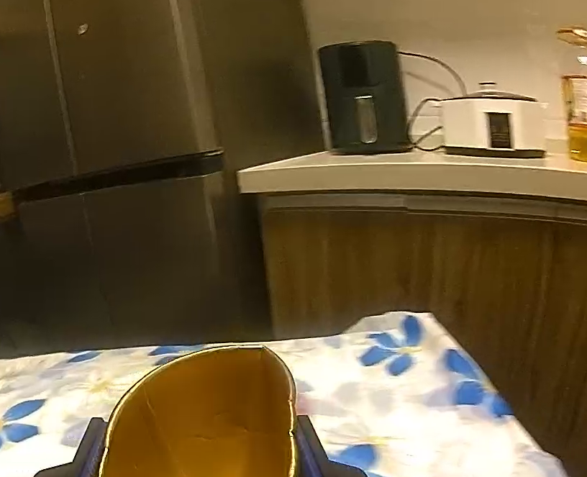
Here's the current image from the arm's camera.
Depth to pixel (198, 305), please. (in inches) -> 36.8
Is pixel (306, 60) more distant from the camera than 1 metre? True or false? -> True.
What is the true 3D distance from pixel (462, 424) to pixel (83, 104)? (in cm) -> 96.9
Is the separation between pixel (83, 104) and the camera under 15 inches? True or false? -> False.
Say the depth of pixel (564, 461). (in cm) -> 79.9
